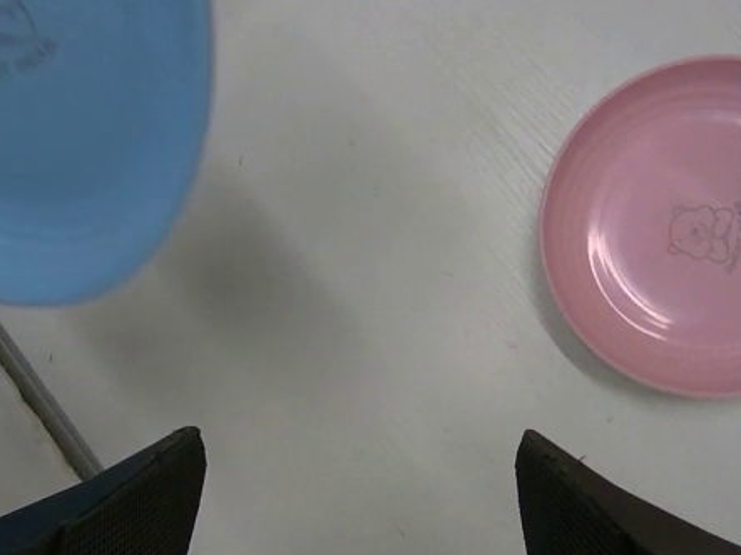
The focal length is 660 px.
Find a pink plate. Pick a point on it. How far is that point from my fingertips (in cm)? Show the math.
Where the fingertips would meet: at (359, 442), depth ≈ 14.9 cm
Pink plate: at (723, 233), depth ≈ 40.5 cm
Forward = object depth - fingertip depth = 40.5 - 14.9 = 25.6 cm
Right of the fingertips ≈ 21.6 cm
Down from the fingertips ≈ -10.2 cm
Distance = sqrt(forward^2 + right^2 + down^2) = sqrt(25.6^2 + 21.6^2 + (-10.2)^2) = 35.0 cm
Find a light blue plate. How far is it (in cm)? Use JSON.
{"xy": [30, 92], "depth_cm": 23.8}
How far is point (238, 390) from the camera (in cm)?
48.2
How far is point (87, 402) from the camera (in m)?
0.51
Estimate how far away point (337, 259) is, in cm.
46.4
